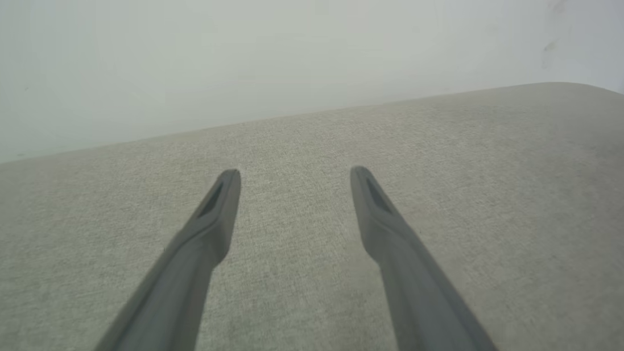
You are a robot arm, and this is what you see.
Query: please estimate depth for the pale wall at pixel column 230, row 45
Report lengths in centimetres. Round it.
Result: 44 cm
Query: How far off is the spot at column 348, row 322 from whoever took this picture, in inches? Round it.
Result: 6 in
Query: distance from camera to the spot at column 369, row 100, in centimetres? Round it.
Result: 57 cm
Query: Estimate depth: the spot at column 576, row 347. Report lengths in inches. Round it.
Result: 5 in
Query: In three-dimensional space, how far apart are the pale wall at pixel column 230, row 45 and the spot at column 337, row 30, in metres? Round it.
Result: 0.19 m
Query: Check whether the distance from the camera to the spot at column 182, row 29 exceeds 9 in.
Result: yep
